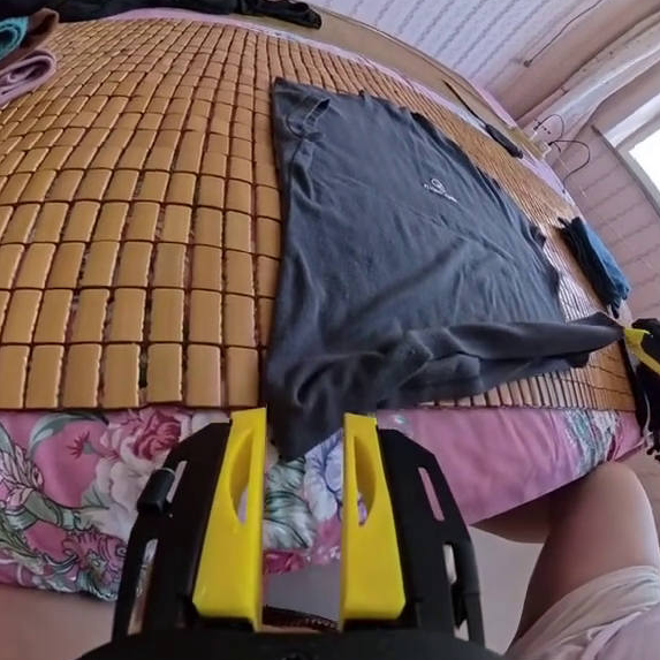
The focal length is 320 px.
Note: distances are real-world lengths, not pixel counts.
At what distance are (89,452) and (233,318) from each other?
0.430 ft

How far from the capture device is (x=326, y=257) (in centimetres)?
29.3

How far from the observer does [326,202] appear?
0.328m

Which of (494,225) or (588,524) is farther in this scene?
(494,225)

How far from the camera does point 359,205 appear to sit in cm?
35.5

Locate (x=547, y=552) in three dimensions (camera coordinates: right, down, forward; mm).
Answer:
(363, 325, 366)

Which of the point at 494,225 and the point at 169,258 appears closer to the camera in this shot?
the point at 169,258

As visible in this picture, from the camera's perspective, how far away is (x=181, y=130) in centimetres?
30.8

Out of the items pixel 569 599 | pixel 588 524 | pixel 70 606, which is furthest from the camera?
pixel 588 524

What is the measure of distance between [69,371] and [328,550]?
0.220 metres

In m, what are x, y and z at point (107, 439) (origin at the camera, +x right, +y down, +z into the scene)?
(-0.133, 0.059, 0.156)

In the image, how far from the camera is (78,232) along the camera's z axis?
0.673 feet

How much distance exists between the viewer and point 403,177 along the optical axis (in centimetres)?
44.4

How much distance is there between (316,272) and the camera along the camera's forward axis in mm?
280

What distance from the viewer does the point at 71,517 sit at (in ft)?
0.418

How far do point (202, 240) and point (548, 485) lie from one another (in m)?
0.502

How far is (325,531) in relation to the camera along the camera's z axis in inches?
7.76

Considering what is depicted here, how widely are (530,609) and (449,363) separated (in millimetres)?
393

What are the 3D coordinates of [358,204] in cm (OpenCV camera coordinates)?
(3.3, -14.1, 35.5)

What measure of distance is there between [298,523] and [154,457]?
0.105 meters

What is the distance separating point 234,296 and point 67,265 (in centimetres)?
13.0

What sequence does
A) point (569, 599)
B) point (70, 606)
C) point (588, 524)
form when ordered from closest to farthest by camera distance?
point (70, 606) → point (569, 599) → point (588, 524)

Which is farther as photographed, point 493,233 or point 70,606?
point 493,233
